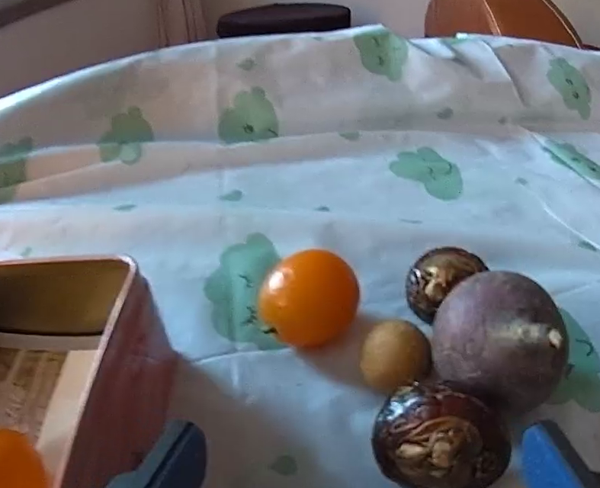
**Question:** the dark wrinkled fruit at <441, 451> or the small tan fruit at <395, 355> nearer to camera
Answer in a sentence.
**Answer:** That's the dark wrinkled fruit.

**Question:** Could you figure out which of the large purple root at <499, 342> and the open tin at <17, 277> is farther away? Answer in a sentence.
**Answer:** It would be the open tin.

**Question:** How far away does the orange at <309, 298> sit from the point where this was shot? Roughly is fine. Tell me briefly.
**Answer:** 166 mm, roughly.

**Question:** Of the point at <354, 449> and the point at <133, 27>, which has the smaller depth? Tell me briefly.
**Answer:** The point at <354, 449>, by the look of it.

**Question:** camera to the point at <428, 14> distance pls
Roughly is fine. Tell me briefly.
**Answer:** Somewhere near 1848 mm.

